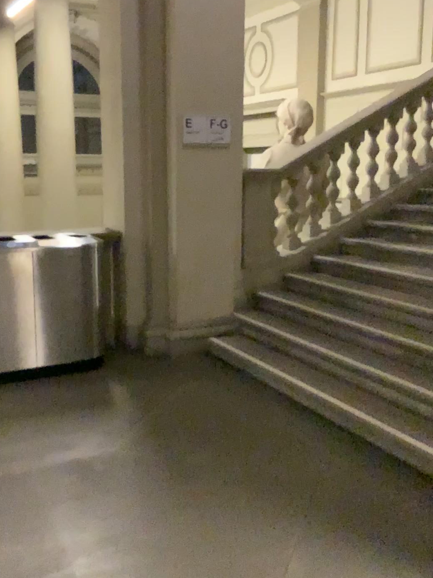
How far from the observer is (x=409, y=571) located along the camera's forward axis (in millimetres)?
2619

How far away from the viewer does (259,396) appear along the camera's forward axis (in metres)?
4.55

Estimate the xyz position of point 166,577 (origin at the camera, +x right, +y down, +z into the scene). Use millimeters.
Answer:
(-192, 1089, 2544)

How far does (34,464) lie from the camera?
3.47m

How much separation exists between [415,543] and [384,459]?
2.69 feet

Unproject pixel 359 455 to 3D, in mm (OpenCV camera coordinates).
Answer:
(767, 895, 3633)

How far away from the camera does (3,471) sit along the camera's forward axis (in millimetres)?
3392

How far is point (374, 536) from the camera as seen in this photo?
285cm

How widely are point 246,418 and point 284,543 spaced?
55.3 inches

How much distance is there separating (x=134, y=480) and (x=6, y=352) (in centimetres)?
191

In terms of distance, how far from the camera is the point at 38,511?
3.00m

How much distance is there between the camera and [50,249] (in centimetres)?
478

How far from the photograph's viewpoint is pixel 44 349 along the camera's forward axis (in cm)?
492

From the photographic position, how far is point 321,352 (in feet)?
15.7

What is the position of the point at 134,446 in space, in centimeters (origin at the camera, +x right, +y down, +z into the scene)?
(-46, 87, 373)
